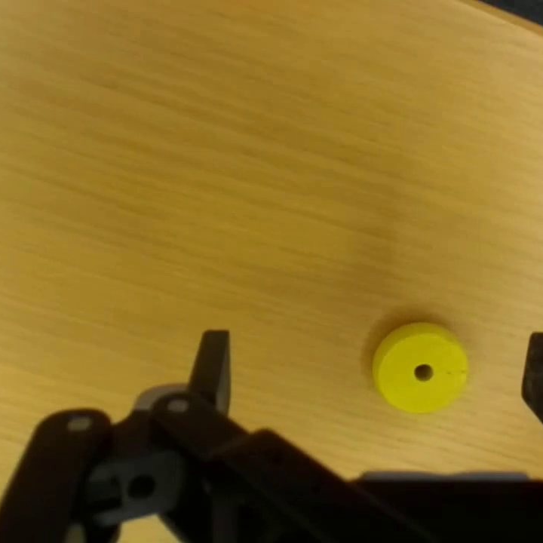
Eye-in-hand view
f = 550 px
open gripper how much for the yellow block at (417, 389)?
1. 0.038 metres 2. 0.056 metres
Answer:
1
